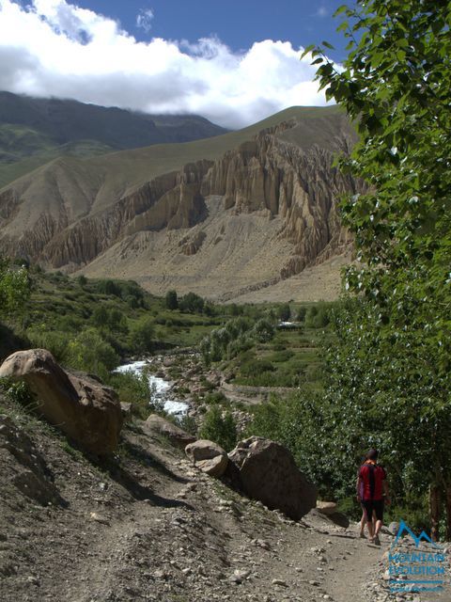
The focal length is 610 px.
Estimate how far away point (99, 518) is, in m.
7.68
